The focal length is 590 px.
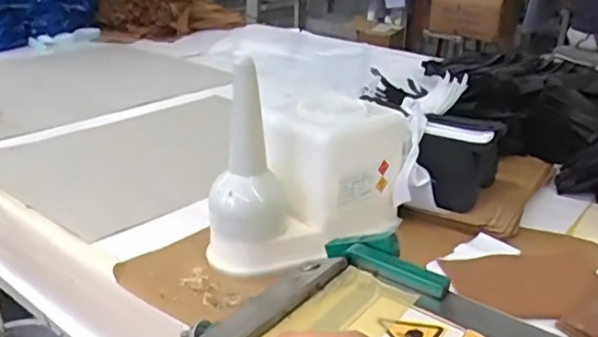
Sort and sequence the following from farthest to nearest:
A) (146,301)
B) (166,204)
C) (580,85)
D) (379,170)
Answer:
(580,85), (166,204), (379,170), (146,301)

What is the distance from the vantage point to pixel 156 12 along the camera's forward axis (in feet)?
6.082

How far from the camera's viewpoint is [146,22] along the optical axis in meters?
1.865

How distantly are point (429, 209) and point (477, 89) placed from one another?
22.0 centimetres

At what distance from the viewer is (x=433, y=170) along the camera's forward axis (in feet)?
2.535

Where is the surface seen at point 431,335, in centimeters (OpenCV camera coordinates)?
(8.6, 10.9, 38.7)

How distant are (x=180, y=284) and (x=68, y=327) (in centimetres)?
23.2

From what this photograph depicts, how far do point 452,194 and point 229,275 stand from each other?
324 mm

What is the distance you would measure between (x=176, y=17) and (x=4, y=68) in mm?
554

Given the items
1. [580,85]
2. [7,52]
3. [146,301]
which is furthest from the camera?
[7,52]

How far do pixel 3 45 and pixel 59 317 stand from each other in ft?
3.881

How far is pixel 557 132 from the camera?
0.903 meters

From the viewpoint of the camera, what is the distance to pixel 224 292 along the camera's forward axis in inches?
24.59

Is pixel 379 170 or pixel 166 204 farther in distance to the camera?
pixel 166 204

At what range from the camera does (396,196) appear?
76.3cm

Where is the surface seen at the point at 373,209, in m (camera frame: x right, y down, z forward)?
(0.091, 0.050, 0.730)

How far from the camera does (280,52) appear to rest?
1887 millimetres

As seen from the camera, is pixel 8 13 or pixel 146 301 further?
pixel 8 13

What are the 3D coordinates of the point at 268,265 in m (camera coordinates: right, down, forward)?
(-0.034, 0.107, 0.652)

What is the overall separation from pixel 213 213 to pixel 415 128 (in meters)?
0.283

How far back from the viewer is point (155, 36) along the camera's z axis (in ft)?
6.161

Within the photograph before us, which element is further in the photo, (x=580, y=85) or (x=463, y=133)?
(x=580, y=85)

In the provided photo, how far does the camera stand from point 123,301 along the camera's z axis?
25.59 inches
